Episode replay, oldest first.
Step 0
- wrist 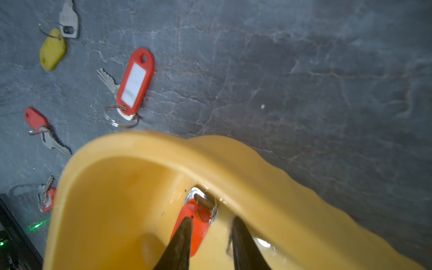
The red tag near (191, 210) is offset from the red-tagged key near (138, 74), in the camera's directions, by 2 inches right, 3 inches down and 0 inches back.
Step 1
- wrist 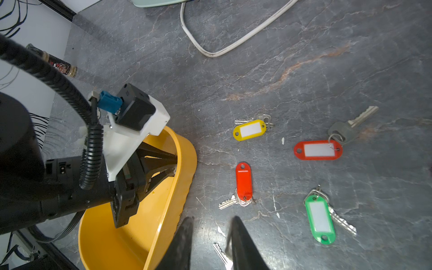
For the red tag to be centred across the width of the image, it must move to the left.
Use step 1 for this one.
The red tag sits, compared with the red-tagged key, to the right in the photo.
